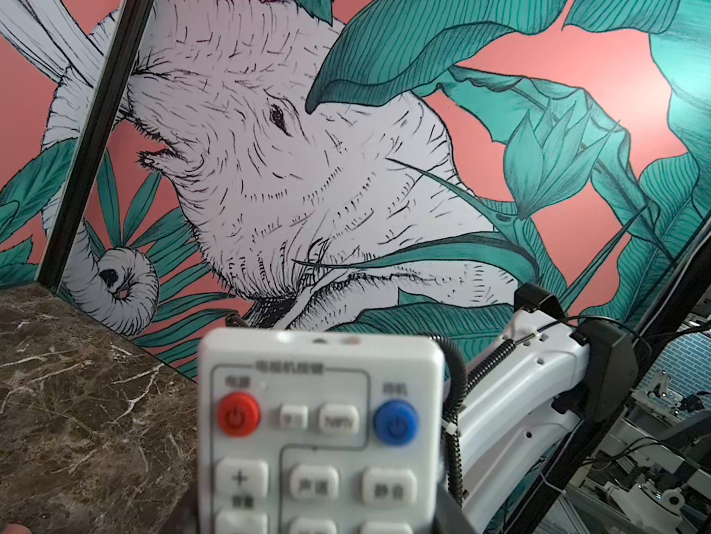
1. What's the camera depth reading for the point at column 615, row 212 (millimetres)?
Maybe 689 millimetres.
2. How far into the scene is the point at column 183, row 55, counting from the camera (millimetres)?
Estimated at 716 millimetres.
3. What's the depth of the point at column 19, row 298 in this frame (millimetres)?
That's 649 millimetres.
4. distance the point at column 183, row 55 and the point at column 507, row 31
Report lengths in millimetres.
About 555 millimetres, straight-line.
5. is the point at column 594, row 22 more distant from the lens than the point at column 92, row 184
No
